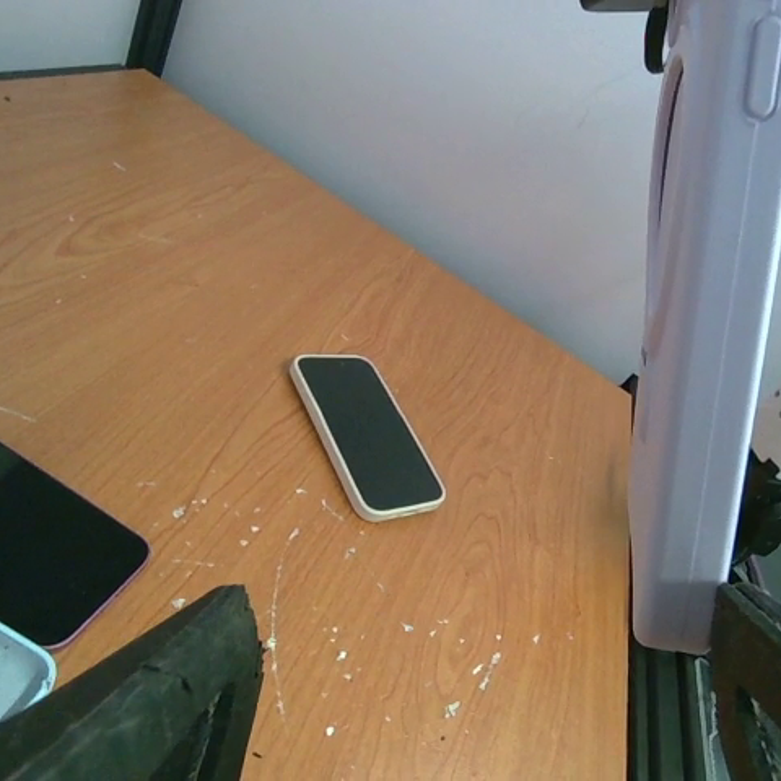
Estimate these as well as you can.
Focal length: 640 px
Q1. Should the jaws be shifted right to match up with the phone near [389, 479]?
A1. no

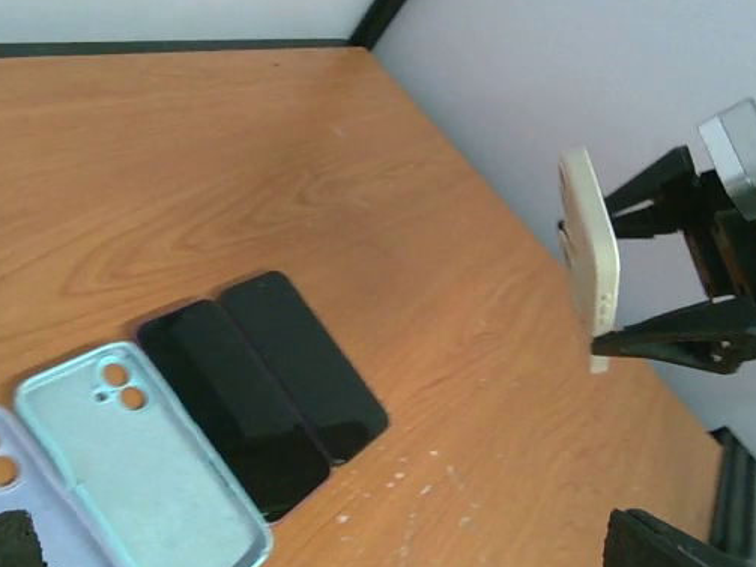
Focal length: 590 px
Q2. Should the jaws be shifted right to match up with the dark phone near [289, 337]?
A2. no

